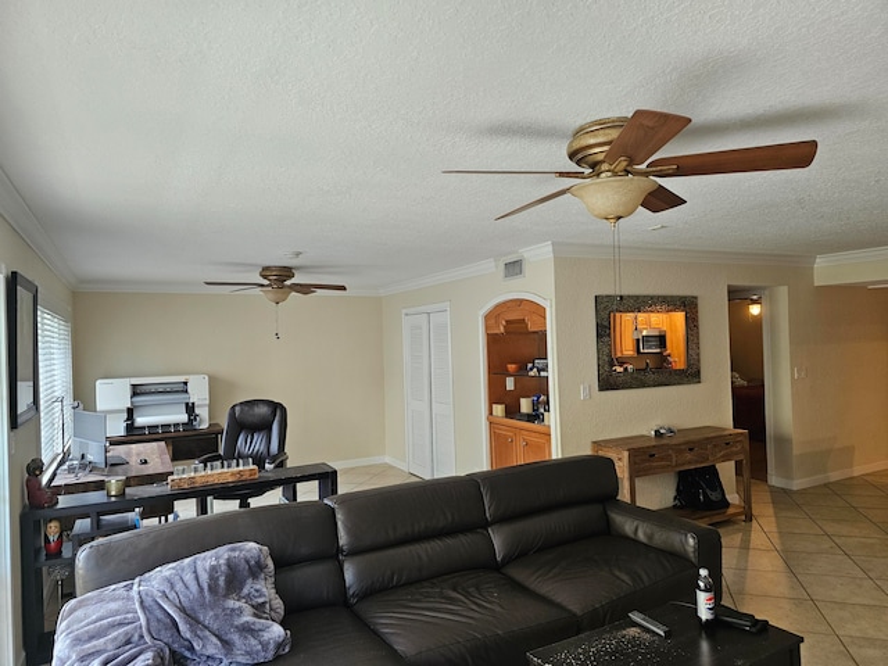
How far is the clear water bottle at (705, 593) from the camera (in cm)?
213.9
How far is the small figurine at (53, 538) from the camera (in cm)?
300.6
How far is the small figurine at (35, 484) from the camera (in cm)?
300.0
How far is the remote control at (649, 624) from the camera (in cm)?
213.9
